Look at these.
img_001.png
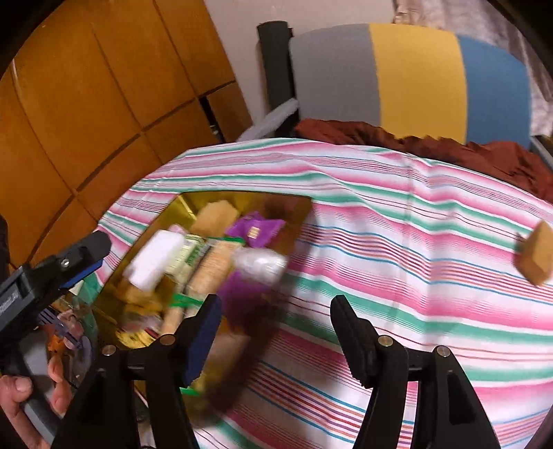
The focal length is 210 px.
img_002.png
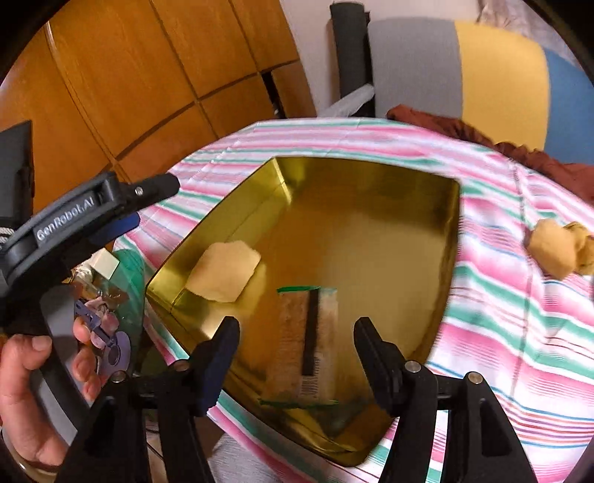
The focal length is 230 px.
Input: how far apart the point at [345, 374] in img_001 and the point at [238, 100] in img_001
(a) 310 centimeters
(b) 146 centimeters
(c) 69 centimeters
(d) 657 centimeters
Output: b
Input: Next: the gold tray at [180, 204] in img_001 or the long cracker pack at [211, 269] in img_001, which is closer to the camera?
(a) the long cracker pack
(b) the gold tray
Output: a
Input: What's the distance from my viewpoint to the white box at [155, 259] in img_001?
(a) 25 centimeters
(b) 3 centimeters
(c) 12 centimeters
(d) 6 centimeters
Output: a
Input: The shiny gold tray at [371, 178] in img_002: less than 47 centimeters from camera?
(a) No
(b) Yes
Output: b
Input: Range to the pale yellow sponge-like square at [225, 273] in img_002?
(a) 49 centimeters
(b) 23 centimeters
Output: b
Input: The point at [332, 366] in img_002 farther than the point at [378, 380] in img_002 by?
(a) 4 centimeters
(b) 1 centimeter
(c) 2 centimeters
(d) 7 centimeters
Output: d
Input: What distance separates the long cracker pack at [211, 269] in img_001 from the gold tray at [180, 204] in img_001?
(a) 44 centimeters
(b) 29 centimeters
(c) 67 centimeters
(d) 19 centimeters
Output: d
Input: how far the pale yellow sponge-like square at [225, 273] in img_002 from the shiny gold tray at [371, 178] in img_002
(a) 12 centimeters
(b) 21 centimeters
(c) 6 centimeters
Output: b
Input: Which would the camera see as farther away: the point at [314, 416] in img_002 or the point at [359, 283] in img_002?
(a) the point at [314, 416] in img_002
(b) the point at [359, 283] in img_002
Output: b
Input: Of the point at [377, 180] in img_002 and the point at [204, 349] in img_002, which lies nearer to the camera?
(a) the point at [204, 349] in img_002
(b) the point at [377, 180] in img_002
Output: a
